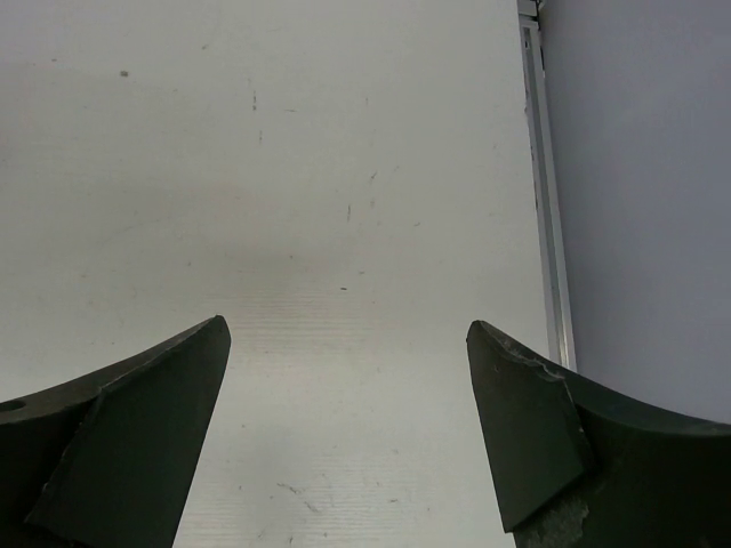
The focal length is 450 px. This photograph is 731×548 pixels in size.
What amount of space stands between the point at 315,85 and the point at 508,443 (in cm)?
39.2

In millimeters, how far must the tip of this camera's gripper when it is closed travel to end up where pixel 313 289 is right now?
230

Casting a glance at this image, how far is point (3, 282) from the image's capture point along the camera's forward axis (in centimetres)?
32.9

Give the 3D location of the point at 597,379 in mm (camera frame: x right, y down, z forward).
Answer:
(217, 93, 416)

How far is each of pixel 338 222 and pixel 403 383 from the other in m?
0.149

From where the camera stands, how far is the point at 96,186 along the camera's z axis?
358mm

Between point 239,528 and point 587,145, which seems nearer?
point 239,528

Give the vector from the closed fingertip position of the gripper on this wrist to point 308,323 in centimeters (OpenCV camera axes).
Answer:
(-4.0, 1.9, 21.9)

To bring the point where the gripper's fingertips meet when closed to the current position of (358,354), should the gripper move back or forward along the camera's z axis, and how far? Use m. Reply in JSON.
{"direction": "forward", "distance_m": 0.222}

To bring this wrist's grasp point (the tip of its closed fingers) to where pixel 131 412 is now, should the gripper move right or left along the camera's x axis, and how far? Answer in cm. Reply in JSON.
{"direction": "left", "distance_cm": 4.1}

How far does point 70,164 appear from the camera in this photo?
1.173ft

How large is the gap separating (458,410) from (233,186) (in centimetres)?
27.0

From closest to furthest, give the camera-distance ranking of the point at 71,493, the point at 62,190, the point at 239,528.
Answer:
1. the point at 71,493
2. the point at 239,528
3. the point at 62,190

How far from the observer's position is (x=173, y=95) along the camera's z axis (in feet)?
1.275

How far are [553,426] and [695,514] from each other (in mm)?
31

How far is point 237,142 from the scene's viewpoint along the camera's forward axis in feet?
1.285

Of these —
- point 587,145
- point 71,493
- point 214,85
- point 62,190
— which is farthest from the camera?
point 587,145

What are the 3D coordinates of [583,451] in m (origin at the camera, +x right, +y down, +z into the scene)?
(0.035, 0.028, 0.071)

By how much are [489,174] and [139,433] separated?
1.337 ft

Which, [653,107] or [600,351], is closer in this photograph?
[653,107]

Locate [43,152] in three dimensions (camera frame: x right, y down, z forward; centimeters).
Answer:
(-25.9, -10.3, 35.6)

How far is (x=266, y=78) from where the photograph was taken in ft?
1.348

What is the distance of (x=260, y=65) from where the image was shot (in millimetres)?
413

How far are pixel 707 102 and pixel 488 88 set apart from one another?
0.640ft

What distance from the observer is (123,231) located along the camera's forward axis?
13.97 inches

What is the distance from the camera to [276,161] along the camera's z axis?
1.297 ft

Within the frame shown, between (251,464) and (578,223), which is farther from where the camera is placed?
(578,223)
